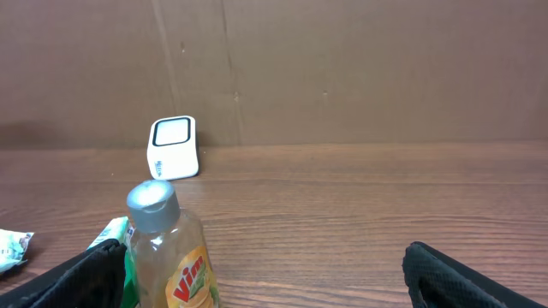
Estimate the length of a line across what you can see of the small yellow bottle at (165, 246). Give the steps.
True size: about 5.1 cm
Edges: (131, 253), (204, 240)
Size in pixels = sqrt((204 - 131)^2 + (253 - 240)^2) = 74 px
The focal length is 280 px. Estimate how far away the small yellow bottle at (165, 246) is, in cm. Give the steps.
Depth = focal length * true size / size in pixels = 280 * 5.1 / 74 = 19.3 cm
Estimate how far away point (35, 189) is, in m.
0.54
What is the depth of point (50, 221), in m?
0.44
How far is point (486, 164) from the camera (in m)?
0.49
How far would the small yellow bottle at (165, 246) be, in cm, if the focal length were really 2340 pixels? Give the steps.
Depth = focal length * true size / size in pixels = 2340 * 5.1 / 74 = 161.3 cm
